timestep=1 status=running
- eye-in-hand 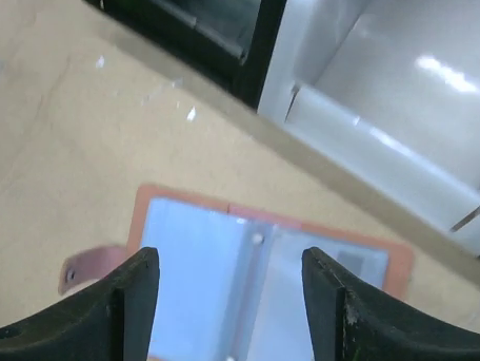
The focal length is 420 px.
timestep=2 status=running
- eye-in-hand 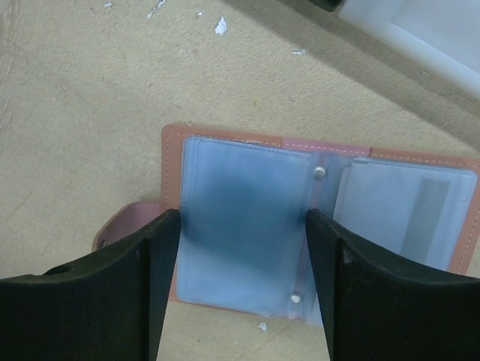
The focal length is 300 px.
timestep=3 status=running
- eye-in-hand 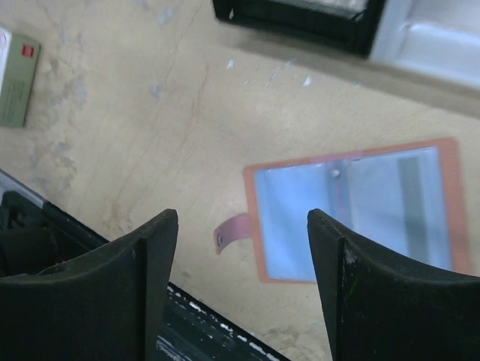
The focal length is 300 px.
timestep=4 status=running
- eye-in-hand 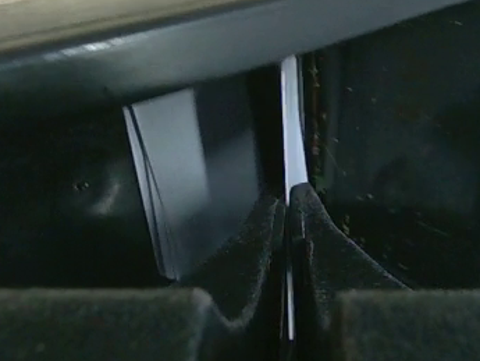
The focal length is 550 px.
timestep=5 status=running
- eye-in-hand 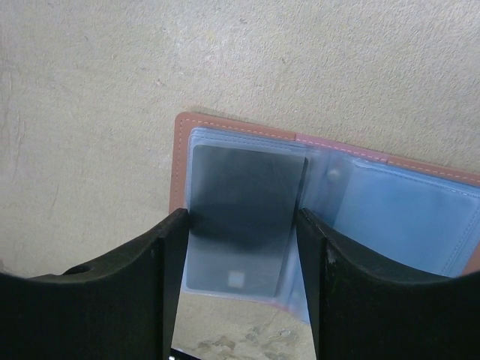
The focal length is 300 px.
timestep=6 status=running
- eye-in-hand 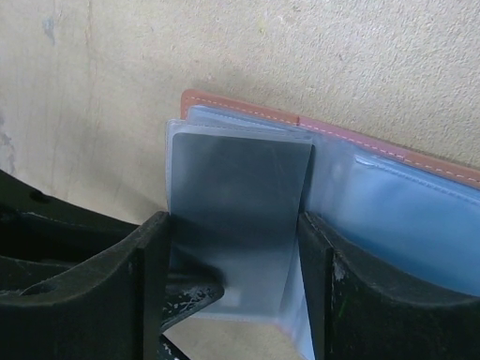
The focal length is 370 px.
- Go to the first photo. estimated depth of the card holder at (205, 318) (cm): 23
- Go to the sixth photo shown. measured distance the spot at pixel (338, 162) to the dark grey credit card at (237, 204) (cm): 4
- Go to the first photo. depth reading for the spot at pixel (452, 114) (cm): 21
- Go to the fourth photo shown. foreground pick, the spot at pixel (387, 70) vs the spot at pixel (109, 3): spot at pixel (109, 3)
